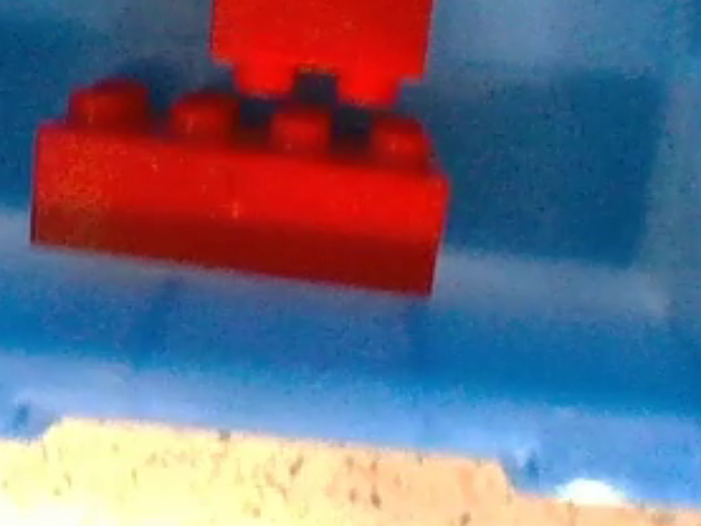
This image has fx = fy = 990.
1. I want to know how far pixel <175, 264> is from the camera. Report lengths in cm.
About 15.3 centimeters
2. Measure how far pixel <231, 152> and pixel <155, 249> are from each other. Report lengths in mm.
About 19 millimeters
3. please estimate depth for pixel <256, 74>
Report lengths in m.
About 0.147 meters
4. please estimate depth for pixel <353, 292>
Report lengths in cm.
About 15.3 centimeters
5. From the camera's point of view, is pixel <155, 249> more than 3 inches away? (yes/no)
Yes
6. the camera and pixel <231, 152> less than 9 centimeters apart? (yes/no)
No
